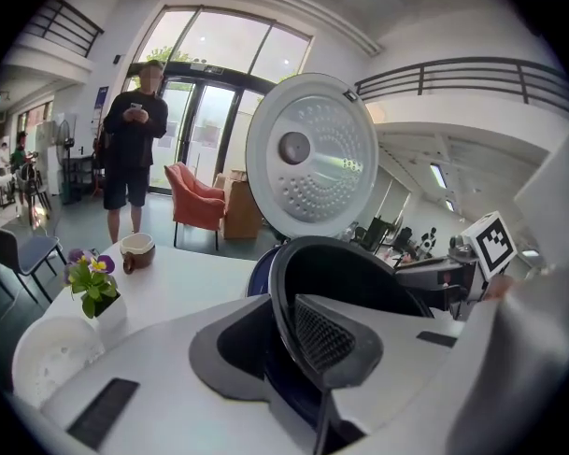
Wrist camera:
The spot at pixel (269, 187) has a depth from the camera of 186 mm.
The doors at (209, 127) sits 2156 mm from the camera.
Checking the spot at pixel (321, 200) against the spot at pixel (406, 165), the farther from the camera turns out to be the spot at pixel (406, 165).
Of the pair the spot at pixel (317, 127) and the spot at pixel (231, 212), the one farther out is the spot at pixel (231, 212).
